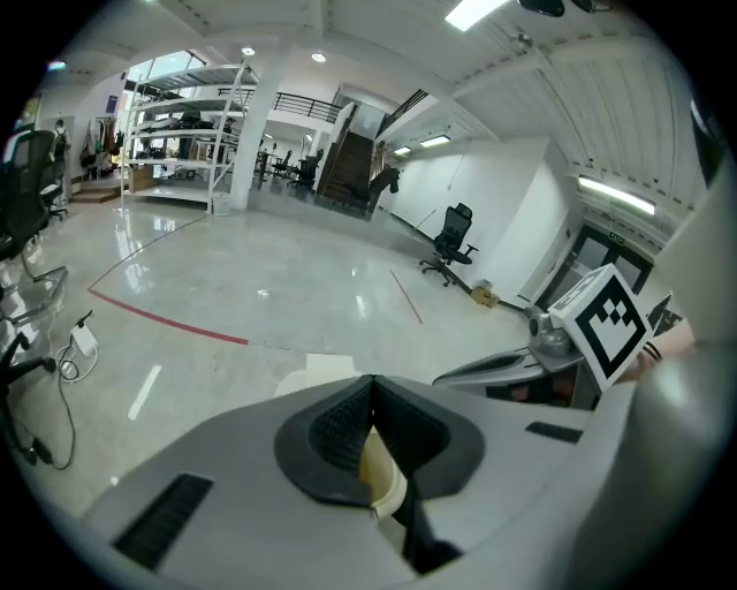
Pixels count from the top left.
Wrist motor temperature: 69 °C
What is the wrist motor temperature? 69 °C
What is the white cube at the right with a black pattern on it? It is a cube-shaped fiducial marker, used for visual tracking.
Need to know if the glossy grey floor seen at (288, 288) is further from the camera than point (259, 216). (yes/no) no
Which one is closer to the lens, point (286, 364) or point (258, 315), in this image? point (286, 364)
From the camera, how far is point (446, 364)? 1043mm
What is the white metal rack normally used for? It is normally used for storing things on its shelves.
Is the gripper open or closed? The gripper looks closed, or nearly so, with its black fingertips meeting at the top.
